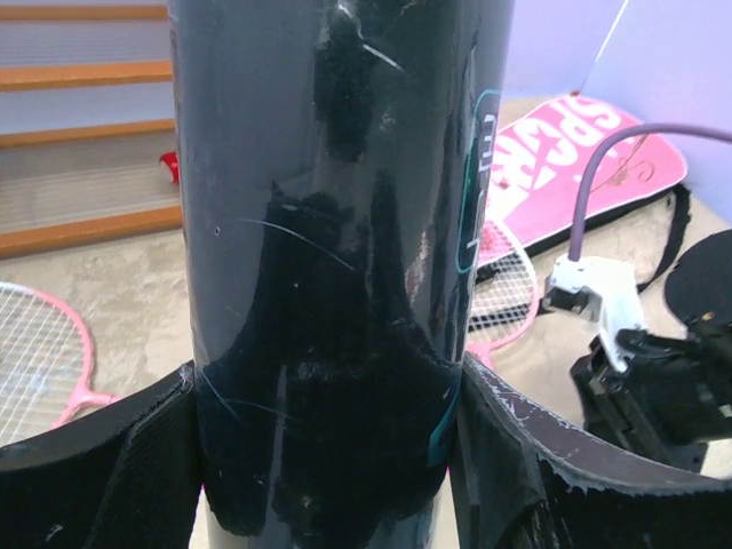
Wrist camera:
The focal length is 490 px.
- Is the separation between the spot at [1, 461] and the camera under 11 centimetres?
- yes
- Find the depth of the spot at [487, 352]. Round it.
- 47 centimetres
- The spot at [387, 349] and the spot at [55, 203]: which one is nearer to the camera?
- the spot at [387, 349]
